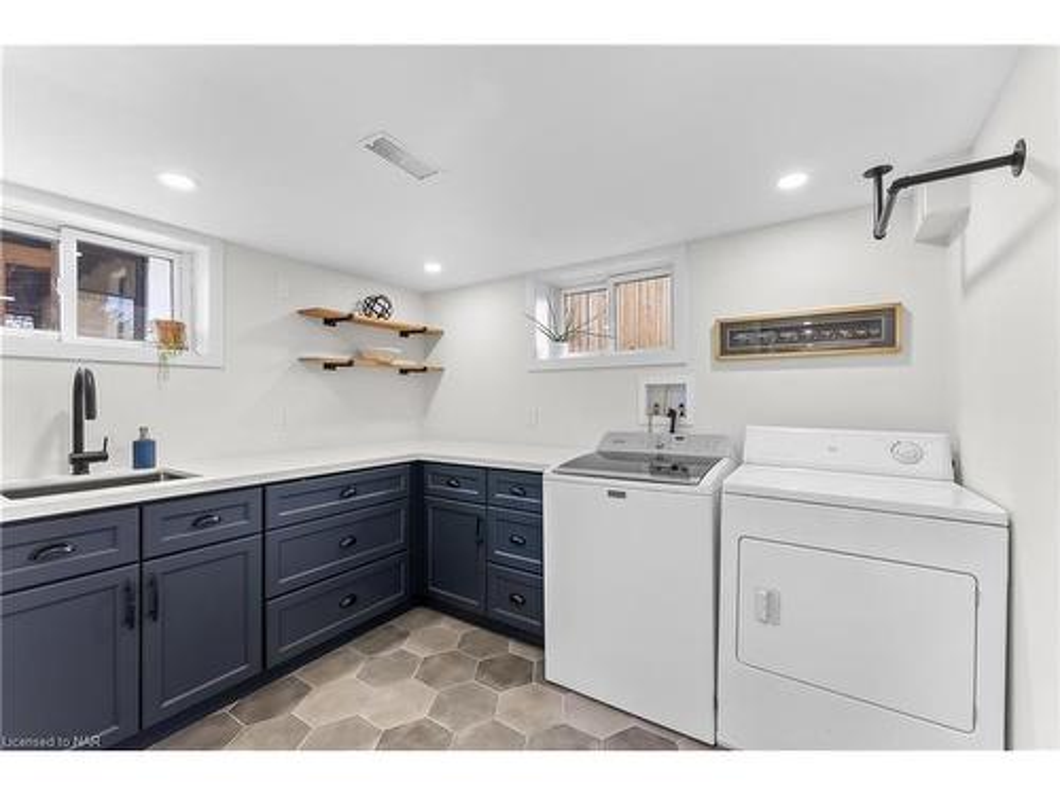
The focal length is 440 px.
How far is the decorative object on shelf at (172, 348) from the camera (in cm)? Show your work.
Endpoints: (163, 319), (167, 378)
True span: about 29.5 cm
Span in pixels = sqrt((167 - 163)^2 + (378 - 319)^2) = 59 px
Depth = focal length * true span / span in pixels = 440 * 29.5 / 59 = 220.0 cm
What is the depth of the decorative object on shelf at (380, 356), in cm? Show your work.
Endpoints: (357, 354), (402, 358)
True span: about 30.2 cm
Span in pixels = sqrt((402 - 357)^2 + (358 - 354)^2) = 45 px
Depth = focal length * true span / span in pixels = 440 * 30.2 / 45 = 295.3 cm
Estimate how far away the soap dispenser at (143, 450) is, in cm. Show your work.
Endpoints: (143, 426), (143, 469)
True span: about 20.0 cm
Span in pixels = 469 - 426 = 43 px
Depth = focal length * true span / span in pixels = 440 * 20.0 / 43 = 204.7 cm
